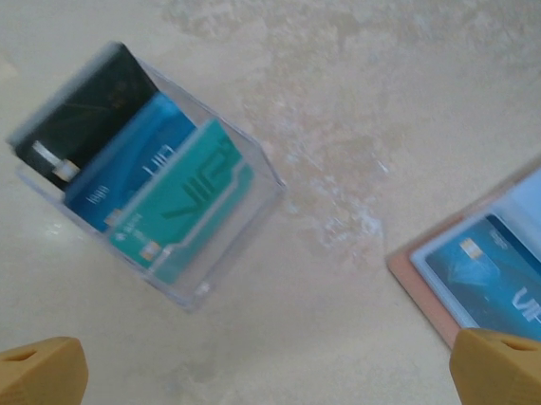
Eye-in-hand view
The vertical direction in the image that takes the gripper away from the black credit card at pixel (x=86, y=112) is down.
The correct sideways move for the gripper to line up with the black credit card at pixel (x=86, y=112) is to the left.
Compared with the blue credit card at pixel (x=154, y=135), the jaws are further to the right in the image.
